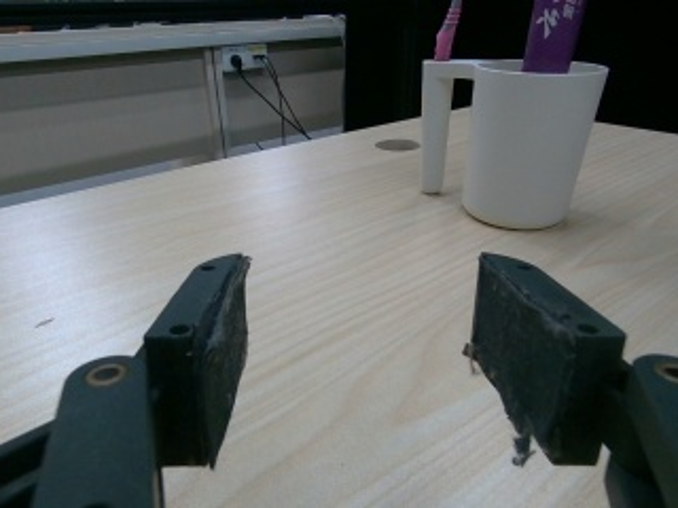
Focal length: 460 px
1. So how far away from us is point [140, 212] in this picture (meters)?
~0.346 meters
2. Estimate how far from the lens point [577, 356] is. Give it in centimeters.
~7.0 centimeters
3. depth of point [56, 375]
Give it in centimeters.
~19.1 centimeters
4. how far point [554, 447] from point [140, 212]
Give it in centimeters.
~33.5 centimeters
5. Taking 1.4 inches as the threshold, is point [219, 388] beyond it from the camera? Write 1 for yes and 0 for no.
1
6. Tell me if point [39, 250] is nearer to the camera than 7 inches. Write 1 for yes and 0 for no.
0
